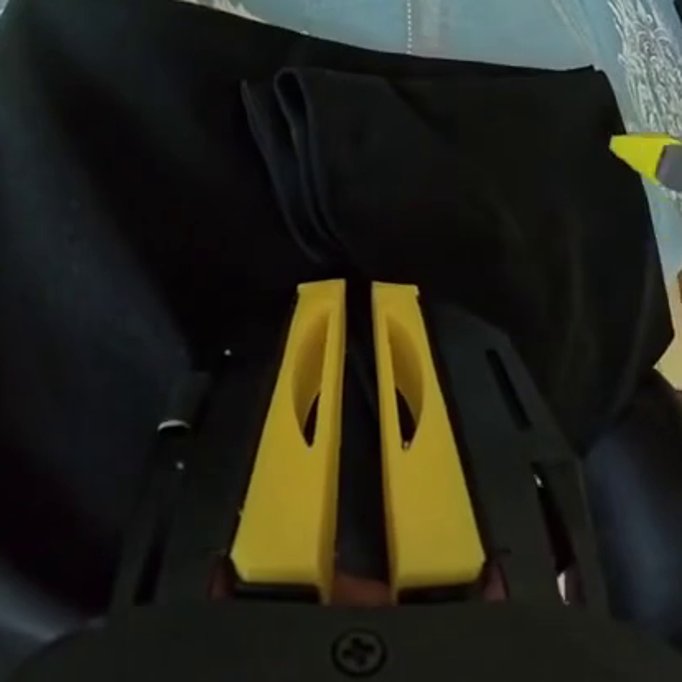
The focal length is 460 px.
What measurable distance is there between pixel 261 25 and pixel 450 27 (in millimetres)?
160

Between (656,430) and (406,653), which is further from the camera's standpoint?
(656,430)

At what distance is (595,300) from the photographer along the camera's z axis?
0.997ft

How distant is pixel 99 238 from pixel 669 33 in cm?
87.2

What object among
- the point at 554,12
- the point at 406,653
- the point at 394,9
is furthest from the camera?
the point at 554,12

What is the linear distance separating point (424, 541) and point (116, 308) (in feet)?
0.435

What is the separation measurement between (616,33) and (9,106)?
1.969 feet

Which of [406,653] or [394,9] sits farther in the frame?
[394,9]

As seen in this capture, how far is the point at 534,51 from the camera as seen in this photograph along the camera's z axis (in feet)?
1.042

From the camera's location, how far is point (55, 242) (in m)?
0.143

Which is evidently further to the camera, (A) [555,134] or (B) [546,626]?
(A) [555,134]

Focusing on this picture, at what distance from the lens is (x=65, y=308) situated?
0.148 m

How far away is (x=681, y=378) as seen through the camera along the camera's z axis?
5.475 feet

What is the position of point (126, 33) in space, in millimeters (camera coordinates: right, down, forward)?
(-86, -118, 145)

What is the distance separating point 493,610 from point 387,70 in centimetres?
24.2

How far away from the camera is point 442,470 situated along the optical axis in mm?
77

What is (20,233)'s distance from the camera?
0.455ft

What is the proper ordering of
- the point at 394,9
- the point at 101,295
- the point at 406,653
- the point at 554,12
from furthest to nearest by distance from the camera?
the point at 554,12
the point at 394,9
the point at 101,295
the point at 406,653

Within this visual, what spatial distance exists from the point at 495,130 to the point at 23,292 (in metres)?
0.264

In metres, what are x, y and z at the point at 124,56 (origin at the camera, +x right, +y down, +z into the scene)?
(-0.086, -0.108, 0.148)

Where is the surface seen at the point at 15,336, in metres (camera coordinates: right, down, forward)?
(-0.115, 0.000, 0.141)

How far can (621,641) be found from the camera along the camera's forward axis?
0.155ft

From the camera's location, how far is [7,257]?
0.138 metres
